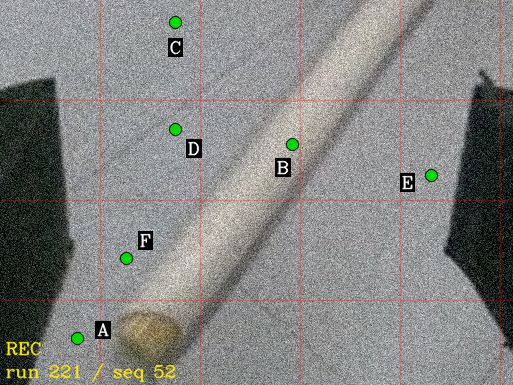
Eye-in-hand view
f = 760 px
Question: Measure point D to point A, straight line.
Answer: Roughly 5.6 cm

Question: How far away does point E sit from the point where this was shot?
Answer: Roughly 18.2 cm

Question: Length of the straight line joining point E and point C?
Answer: Roughly 7.7 cm

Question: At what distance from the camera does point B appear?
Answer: Roughly 17.1 cm

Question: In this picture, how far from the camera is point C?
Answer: Roughly 19.8 cm

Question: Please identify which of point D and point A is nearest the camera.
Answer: Point A

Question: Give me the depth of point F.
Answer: Roughly 16.1 cm

